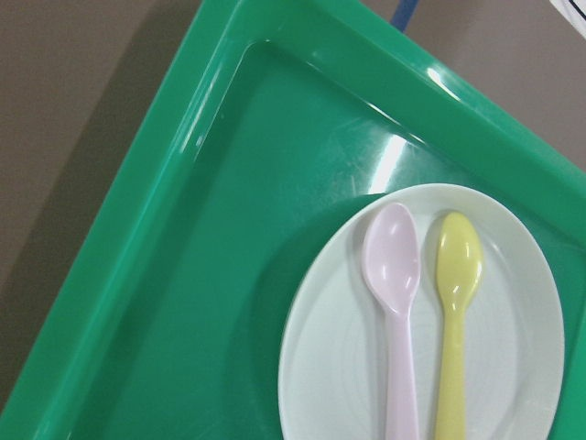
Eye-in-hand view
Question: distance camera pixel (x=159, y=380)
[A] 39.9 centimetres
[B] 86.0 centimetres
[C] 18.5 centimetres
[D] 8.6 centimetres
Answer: [C]

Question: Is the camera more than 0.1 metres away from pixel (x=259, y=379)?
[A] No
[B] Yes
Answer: [B]

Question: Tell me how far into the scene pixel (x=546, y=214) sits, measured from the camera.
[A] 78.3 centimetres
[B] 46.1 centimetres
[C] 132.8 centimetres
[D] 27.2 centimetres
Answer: [D]

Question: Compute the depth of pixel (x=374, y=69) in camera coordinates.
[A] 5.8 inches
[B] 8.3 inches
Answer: [B]

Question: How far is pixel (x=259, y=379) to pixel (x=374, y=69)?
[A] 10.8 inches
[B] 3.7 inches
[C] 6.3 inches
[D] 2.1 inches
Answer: [C]

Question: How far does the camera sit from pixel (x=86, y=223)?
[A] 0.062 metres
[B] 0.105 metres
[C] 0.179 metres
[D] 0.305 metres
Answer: [C]

